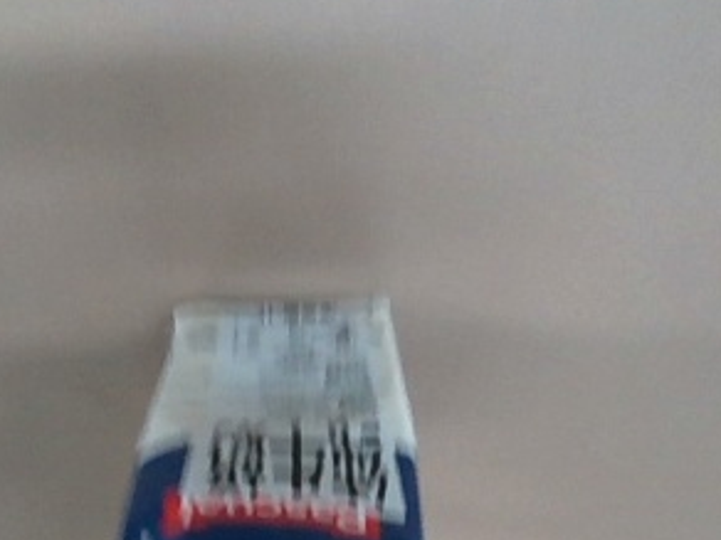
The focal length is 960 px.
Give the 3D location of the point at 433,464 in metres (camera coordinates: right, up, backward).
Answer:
(0.027, -0.072, -0.349)

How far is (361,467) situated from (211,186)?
12.8cm

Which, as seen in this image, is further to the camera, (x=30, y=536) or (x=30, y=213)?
(x=30, y=536)

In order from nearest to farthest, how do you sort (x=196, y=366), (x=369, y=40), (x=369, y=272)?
(x=196, y=366) → (x=369, y=40) → (x=369, y=272)

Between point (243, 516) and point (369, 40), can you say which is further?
point (369, 40)

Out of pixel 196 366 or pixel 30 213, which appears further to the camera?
pixel 30 213

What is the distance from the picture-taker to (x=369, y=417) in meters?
0.246

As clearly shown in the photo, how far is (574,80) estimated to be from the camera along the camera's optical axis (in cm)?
30.9

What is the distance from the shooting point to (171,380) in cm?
27.0

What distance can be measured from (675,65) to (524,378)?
0.113 m

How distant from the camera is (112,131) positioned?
0.305 metres

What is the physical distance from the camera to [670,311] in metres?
0.334

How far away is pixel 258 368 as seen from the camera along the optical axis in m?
0.274

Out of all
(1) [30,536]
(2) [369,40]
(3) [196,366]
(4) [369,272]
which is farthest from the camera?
(1) [30,536]

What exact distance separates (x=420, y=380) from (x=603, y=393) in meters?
0.066

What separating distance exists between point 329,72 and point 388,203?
4.6 cm

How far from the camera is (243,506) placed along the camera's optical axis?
0.198m

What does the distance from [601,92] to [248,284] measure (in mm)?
129

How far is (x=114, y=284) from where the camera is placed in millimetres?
321

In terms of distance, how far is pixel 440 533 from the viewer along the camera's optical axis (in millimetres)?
358

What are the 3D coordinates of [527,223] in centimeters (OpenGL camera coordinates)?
(5.5, 1.5, -32.2)

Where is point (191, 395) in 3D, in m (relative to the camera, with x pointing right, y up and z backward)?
(-0.046, -0.035, -0.258)

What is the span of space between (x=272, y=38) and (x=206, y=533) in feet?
0.547
